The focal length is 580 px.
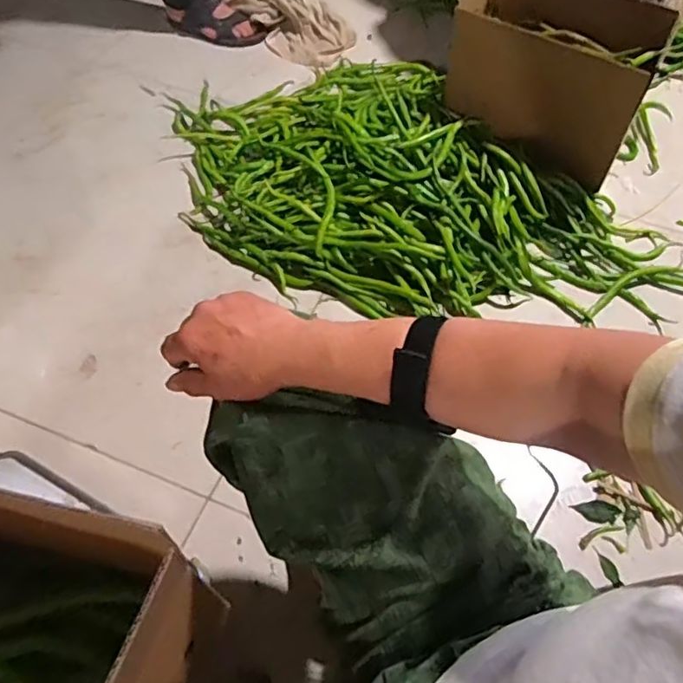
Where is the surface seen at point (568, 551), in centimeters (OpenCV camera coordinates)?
(31.6, 29.1, 80.5)

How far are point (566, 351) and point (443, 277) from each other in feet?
2.17

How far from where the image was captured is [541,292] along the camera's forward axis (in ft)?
3.29

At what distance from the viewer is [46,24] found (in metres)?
1.51

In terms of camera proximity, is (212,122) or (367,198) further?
(212,122)

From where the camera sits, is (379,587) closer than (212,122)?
Yes

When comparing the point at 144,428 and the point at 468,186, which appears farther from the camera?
the point at 468,186

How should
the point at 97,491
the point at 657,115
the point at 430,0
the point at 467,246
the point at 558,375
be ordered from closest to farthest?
1. the point at 558,375
2. the point at 97,491
3. the point at 467,246
4. the point at 657,115
5. the point at 430,0

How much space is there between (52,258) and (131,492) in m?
0.49

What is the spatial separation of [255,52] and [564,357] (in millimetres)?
1358

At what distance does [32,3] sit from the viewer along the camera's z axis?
154.8cm

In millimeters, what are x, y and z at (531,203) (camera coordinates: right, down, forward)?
(350, -254, 1023)

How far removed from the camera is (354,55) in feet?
4.50

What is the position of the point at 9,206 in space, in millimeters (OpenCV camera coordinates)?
(-635, -263, 1153)

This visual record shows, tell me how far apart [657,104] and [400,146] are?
657 millimetres

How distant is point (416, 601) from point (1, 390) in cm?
80.6

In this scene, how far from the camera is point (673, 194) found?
1.13 meters

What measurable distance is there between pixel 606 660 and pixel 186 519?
0.71m

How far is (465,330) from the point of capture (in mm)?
364

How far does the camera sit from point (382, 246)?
997mm

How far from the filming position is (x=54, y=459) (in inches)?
35.13

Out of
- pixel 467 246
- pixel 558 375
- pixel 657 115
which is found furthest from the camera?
pixel 657 115

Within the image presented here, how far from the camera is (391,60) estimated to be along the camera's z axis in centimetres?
133.0
